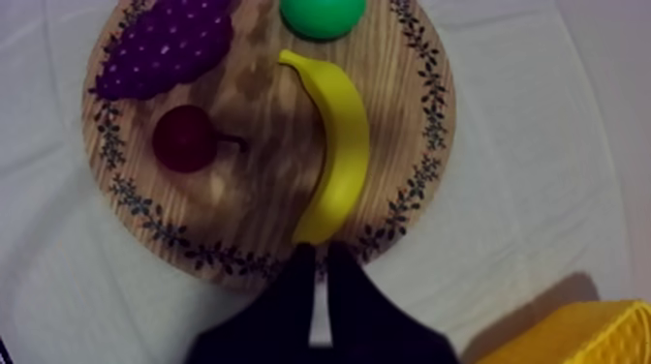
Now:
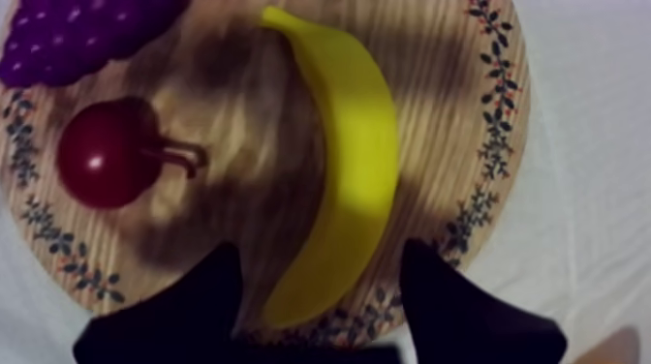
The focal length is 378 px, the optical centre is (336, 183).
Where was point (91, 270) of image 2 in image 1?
[165, 224]
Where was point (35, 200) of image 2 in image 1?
[121, 177]
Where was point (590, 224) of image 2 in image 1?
[522, 185]
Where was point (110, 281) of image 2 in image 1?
[180, 231]
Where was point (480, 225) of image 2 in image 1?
[430, 180]
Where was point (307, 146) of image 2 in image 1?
[312, 135]
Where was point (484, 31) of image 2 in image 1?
[420, 56]
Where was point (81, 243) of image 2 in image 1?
[158, 205]
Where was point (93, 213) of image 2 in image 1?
[168, 183]
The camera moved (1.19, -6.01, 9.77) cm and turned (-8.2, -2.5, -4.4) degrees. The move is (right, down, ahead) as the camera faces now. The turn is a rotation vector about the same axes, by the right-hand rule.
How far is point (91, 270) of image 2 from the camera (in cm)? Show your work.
In image 1: (165, 224)
Lens distortion: too large to triangulate
Estimated depth ≈ 16.1 cm
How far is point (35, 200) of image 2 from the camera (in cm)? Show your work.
In image 1: (121, 177)
Lens distortion: too large to triangulate
Estimated depth ≈ 15.2 cm
